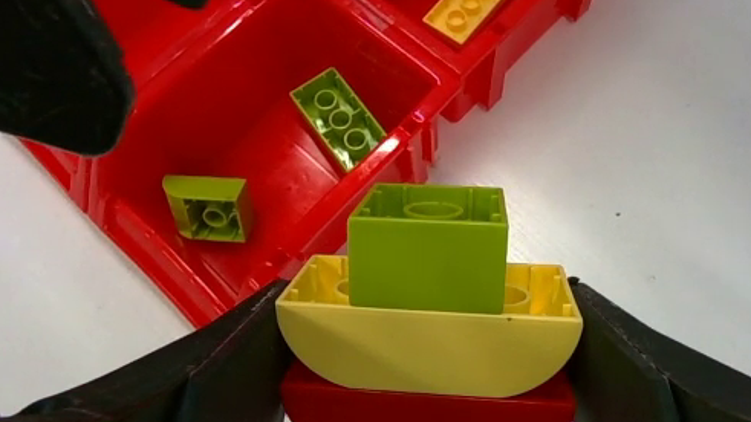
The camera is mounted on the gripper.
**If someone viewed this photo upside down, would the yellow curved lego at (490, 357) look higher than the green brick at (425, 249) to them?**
yes

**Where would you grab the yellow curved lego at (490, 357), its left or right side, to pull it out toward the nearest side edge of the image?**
right

